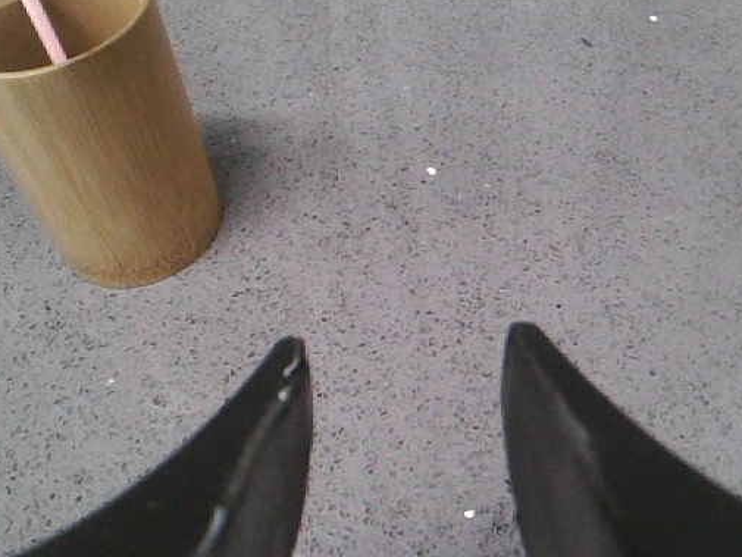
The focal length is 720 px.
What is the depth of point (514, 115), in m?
0.42
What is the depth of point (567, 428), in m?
0.08
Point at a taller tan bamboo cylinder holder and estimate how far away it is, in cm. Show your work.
Position in the image: (93, 134)
Opposite edges: (10, 169), (177, 65)
Size in the image = sqrt((177 - 10)^2 + (169 - 65)^2) = 197 px
Physical size ≈ 7.6 cm
Depth = focal length * physical size / size in the image = 720 * 7.6 / 197 = 27.8 cm
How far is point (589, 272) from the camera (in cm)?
34.3
